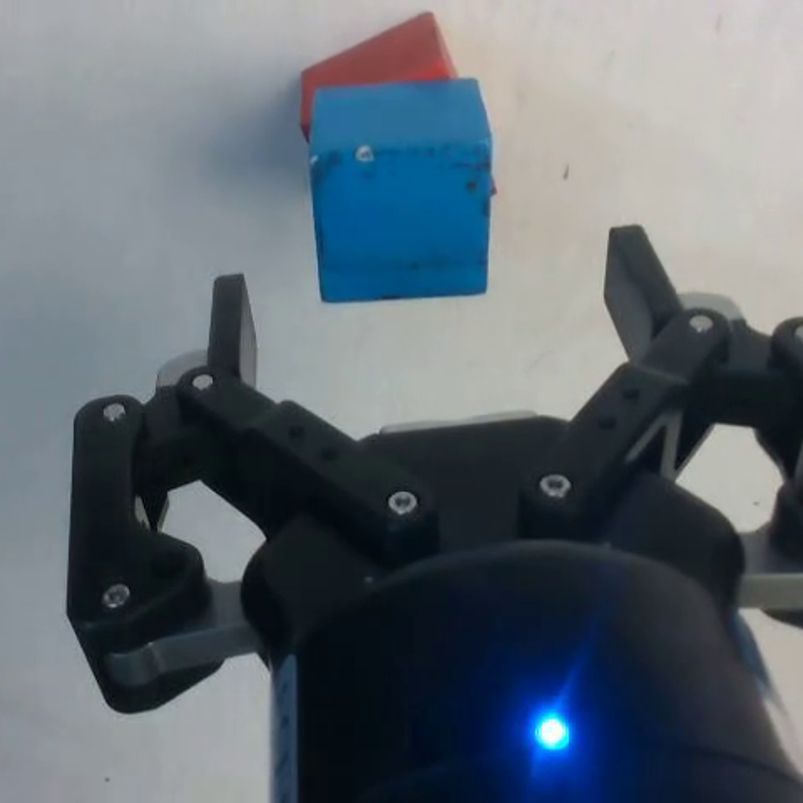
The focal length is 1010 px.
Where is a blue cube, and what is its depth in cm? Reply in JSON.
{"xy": [402, 188], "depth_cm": 27.8}
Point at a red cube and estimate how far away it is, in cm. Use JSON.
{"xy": [372, 67], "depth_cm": 33.0}
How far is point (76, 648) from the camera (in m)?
0.555
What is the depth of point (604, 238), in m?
0.398
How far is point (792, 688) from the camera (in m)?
0.561
